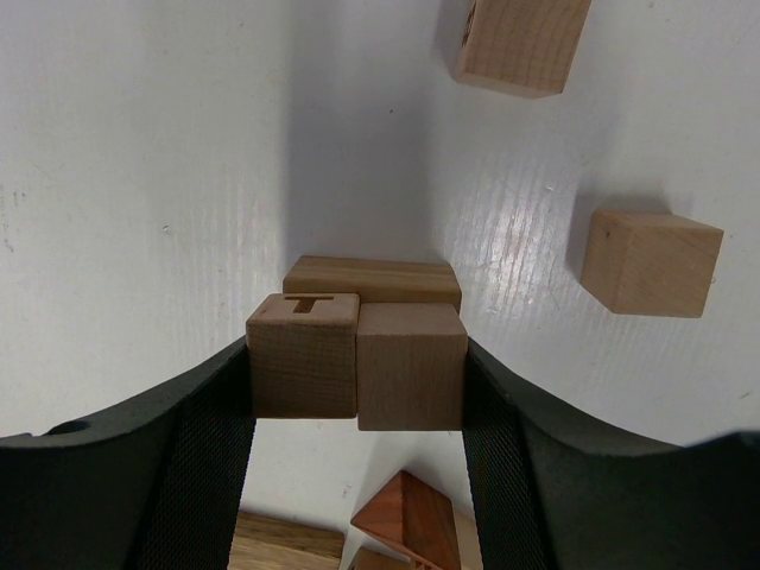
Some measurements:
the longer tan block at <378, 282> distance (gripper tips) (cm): 2.1
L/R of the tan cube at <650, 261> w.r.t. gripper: right
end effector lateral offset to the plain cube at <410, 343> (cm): 1.5 to the right
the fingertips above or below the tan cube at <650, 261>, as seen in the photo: below
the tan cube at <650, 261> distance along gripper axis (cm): 1.8
